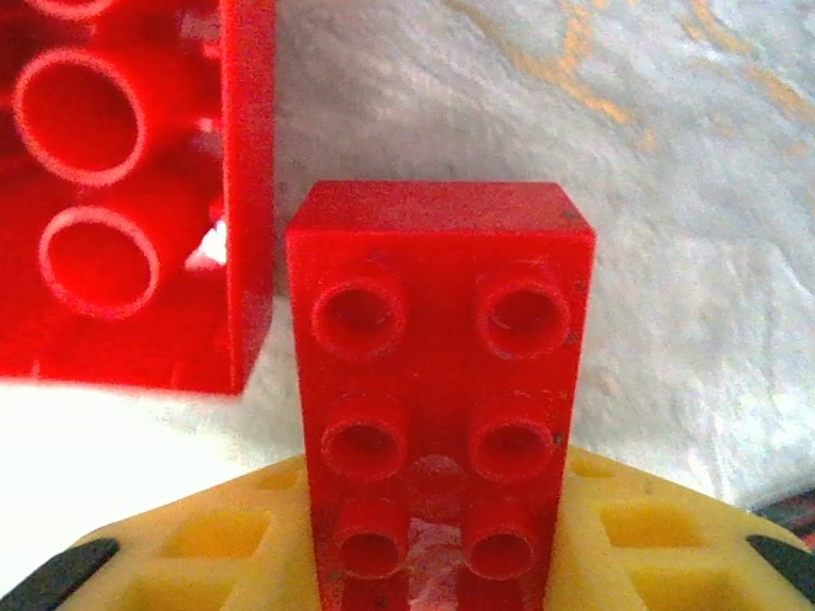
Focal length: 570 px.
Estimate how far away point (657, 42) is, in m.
0.075
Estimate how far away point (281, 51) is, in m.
0.074
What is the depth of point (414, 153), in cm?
8.0
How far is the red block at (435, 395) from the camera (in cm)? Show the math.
True size ≈ 3.1 cm
Edge pixels: (301, 395), (572, 395)
Size in pixels = 572 − 301 = 271 px
Distance = focal length × true size ÷ size in pixels = 570 × 3.1 ÷ 271 = 6.5 cm
